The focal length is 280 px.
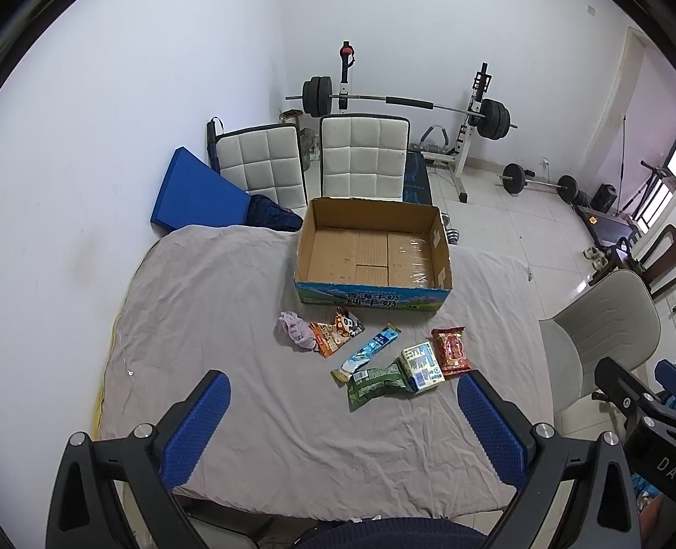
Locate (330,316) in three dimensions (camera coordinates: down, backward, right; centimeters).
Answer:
(9.8, -63.4, -1.7)

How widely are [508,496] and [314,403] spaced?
50.1 centimetres

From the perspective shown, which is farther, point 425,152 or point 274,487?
point 425,152

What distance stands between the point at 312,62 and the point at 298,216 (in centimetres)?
143.4

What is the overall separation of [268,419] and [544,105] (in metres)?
2.869

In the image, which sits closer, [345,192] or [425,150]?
[345,192]

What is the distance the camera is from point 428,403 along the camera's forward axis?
511 mm

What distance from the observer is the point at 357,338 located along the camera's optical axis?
0.602 meters

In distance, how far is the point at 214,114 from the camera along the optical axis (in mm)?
1009

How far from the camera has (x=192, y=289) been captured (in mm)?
671

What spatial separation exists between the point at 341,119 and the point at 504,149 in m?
1.904

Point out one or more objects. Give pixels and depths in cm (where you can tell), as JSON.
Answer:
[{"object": "empty open cardboard box", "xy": [372, 255], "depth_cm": 73.1}, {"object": "green bag", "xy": [375, 385], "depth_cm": 50.8}, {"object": "blue mat", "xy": [198, 192], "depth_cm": 89.7}, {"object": "grey chair", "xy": [607, 331]}, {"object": "orange panda snack bag", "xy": [337, 332], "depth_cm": 59.3}, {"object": "long blue packet", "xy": [368, 352], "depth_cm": 57.7}]

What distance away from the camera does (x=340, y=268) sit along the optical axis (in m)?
0.708

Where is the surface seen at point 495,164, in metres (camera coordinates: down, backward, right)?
(-1.104, -2.223, 1.522)

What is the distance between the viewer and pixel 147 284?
2.168 ft

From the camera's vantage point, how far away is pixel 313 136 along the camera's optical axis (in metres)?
2.153

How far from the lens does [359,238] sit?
30.12 inches

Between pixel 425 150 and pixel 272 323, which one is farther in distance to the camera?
pixel 425 150
